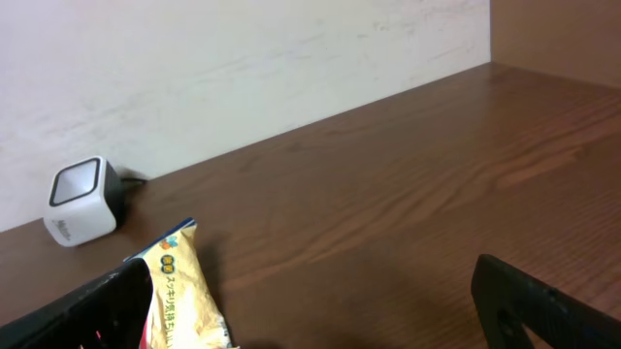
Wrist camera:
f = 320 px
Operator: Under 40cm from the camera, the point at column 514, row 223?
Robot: yes
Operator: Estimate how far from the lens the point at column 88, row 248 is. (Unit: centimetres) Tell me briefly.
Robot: The distance between the lens and the point at column 88, row 248 is 44.8cm.
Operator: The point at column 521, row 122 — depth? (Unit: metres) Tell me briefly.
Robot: In camera coordinates, the point at column 521, row 122 has a depth of 0.423m.
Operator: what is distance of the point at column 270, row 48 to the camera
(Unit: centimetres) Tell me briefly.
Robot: Seen from the camera, the point at column 270, row 48 lies at a depth of 52.2cm.
